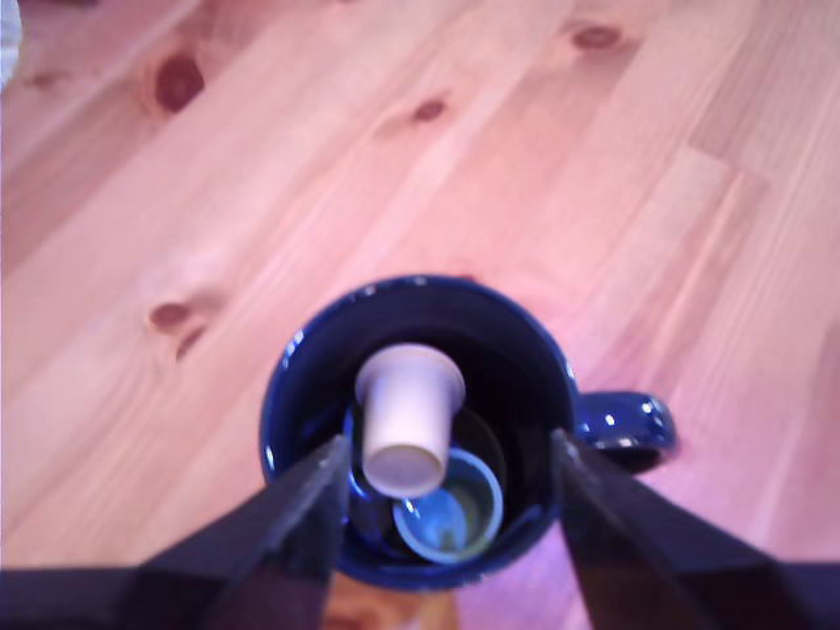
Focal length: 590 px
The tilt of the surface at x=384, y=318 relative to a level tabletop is 82°.
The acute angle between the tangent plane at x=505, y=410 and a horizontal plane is 82°.
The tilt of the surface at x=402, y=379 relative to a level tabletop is 20°.
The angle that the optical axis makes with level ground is 65°.
